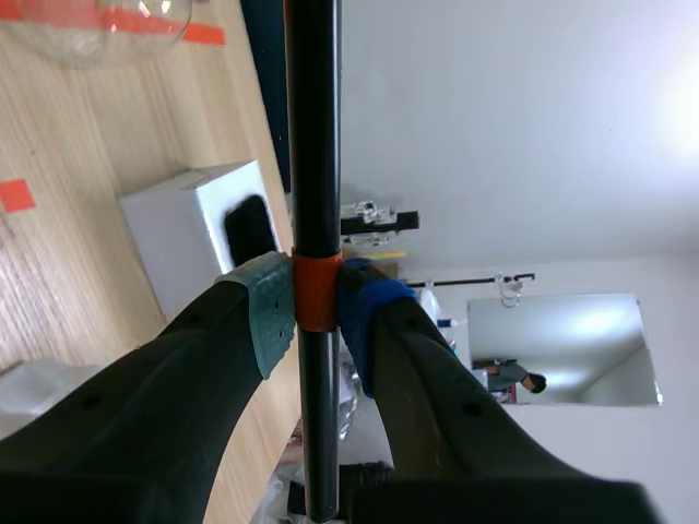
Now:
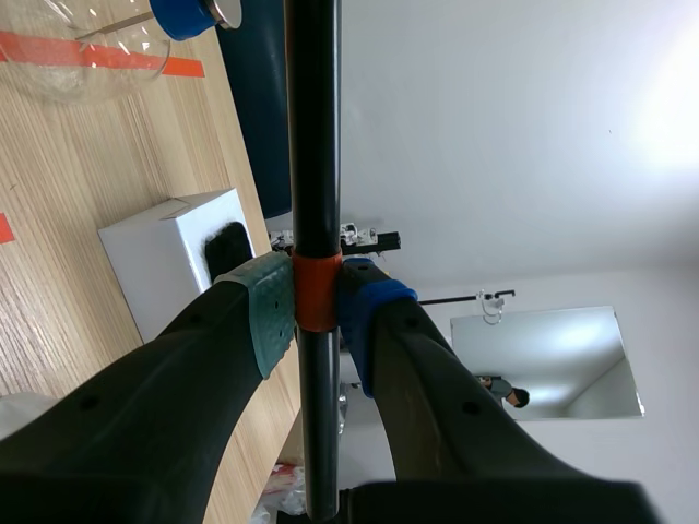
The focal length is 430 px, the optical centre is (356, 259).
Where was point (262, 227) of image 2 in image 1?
[282, 200]
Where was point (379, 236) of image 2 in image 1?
[398, 215]
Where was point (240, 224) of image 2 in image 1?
[260, 196]
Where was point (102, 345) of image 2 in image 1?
[121, 316]
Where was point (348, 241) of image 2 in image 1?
[367, 219]
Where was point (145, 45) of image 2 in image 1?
[166, 6]
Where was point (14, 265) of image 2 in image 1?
[35, 232]
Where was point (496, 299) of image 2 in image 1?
[515, 282]
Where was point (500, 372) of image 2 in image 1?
[516, 356]
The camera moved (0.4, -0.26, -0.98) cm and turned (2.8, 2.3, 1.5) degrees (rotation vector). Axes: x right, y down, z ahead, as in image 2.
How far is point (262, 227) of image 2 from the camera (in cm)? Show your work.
In image 1: (282, 200)
Lens distortion: small
Corrected for the turn = (282, 200) rotated by (-2.8, -2.3, -1.5) degrees = (263, 223)
Disparity in y = 223 - 227 = -4 px, too small to triangulate
Depth ≈ 65.6 cm
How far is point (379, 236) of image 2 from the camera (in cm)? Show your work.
In image 1: (398, 215)
Lens distortion: small
Corrected for the turn = (398, 215) rotated by (-2.8, -2.3, -1.5) degrees = (380, 235)
Disparity in x = 380 - 379 = 1 px, too small to triangulate
Depth ≈ 194.3 cm
